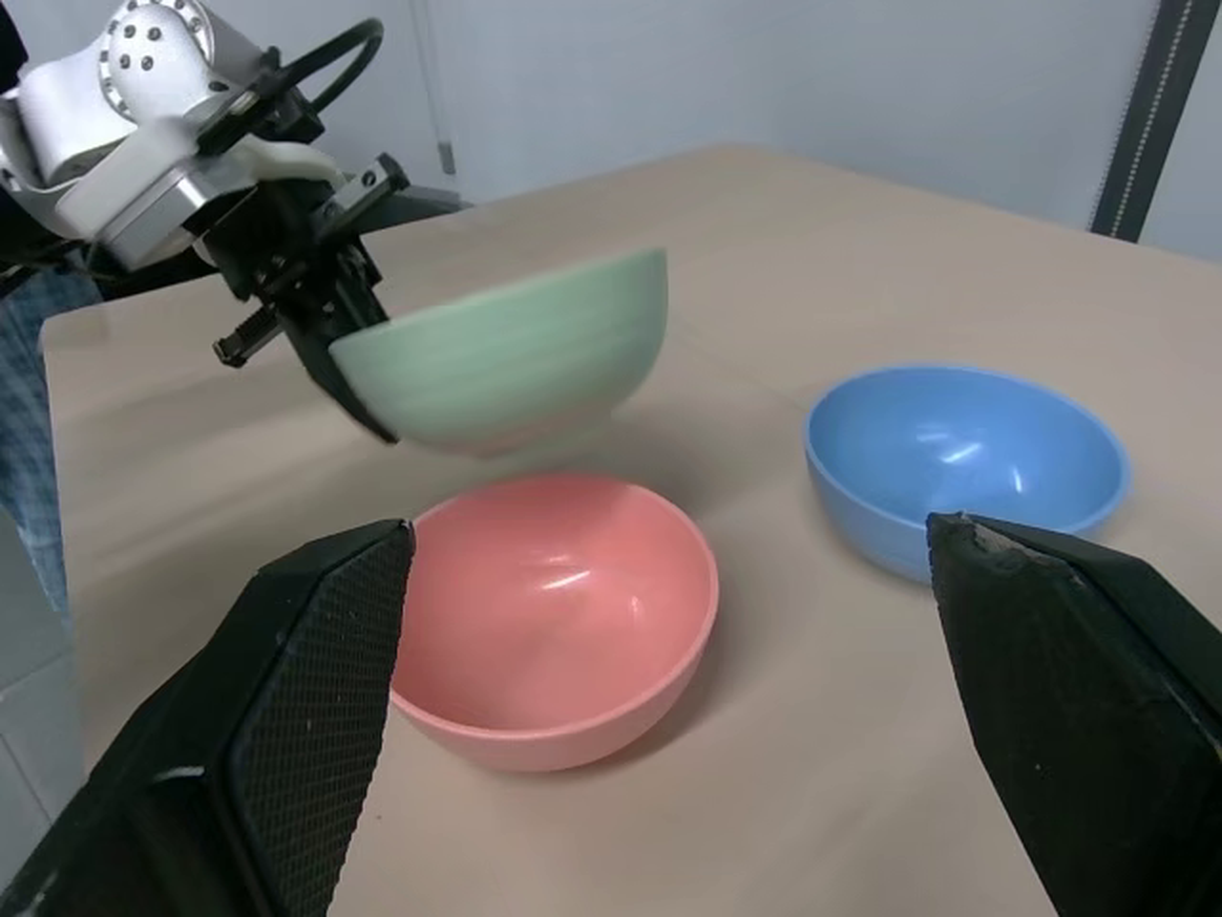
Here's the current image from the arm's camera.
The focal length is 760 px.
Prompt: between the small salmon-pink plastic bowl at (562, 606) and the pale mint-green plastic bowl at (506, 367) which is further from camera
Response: small salmon-pink plastic bowl

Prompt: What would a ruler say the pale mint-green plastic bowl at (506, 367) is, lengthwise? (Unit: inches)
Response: 4.5

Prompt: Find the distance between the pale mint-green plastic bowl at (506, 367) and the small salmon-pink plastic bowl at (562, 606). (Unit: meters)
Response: 0.110

